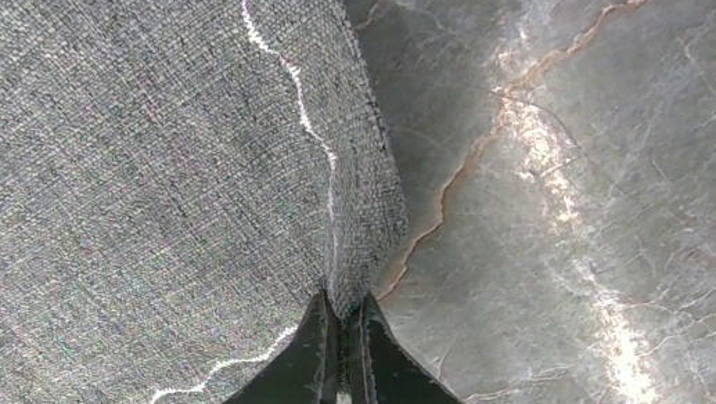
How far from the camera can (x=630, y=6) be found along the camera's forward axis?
11.7cm

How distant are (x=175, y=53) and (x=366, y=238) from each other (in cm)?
5.8

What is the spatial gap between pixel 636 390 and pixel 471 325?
49mm

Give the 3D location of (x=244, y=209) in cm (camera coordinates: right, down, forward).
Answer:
(-2.7, 0.2, 14.2)

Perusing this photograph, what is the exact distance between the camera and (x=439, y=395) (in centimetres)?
8.4

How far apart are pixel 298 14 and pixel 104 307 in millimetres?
94

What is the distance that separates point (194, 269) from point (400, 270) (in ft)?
0.17

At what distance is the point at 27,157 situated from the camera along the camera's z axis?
0.458 feet

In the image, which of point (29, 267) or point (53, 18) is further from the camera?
point (29, 267)

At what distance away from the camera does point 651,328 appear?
5.81 inches

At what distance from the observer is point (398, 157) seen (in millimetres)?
133

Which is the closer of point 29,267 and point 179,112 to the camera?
point 179,112

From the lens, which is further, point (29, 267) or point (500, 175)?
point (29, 267)

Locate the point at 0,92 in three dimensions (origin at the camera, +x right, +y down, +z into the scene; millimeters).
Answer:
(-79, -24, 133)

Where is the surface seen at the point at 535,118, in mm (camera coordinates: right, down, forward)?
(37, -17, 127)

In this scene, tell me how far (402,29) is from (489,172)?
36 millimetres

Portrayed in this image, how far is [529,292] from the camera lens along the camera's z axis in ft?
0.48

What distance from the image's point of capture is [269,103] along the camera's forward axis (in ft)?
0.42

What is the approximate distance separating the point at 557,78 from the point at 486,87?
0.01 m

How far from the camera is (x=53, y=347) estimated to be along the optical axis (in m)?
0.17

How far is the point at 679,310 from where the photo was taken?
14.5 centimetres
